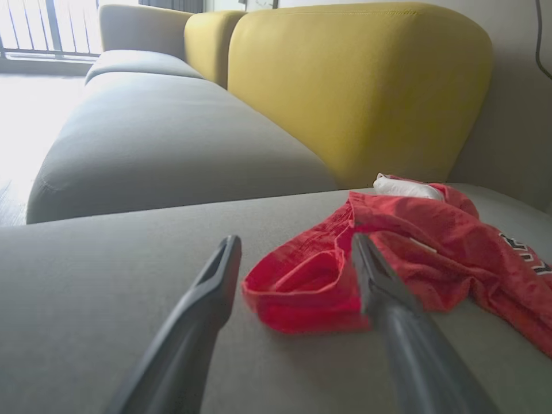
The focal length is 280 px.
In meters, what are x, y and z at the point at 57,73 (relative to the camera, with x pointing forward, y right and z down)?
(2.636, -2.049, -1.250)

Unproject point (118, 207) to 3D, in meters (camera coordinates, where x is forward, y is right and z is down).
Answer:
(0.467, -0.255, 0.001)

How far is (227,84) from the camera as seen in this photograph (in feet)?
4.706

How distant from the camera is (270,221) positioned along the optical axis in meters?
0.329

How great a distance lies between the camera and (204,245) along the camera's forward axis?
0.280 m

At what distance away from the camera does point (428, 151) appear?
2.069 feet

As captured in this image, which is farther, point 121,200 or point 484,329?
point 121,200

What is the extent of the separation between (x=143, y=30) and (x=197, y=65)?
67.8 centimetres

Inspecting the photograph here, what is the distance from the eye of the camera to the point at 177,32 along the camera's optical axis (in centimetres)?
212.6

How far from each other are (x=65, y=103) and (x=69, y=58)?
1.229m

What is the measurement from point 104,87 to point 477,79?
41.73 inches

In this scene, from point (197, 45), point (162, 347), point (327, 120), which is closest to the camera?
point (162, 347)

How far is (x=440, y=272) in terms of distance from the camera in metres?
0.239

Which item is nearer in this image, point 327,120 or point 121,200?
point 121,200

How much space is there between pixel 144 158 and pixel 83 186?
0.338 ft

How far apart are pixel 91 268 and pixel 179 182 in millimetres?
281

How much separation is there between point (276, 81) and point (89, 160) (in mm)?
617

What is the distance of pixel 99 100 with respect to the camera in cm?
77.7

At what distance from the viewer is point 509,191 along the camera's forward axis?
599 mm

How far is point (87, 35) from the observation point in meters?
2.732

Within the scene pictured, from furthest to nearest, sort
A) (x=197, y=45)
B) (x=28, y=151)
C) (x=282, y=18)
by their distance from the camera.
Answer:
(x=197, y=45) > (x=28, y=151) > (x=282, y=18)

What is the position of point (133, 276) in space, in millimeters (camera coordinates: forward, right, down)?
(237, -116, 57)

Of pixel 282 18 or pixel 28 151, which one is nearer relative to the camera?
pixel 282 18
